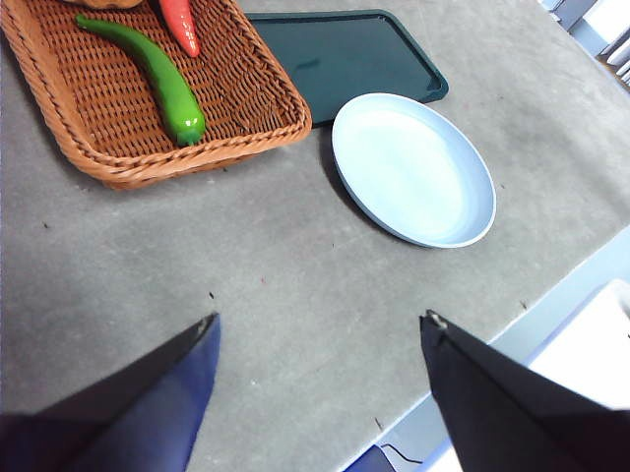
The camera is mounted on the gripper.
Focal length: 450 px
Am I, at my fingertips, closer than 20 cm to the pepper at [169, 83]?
no
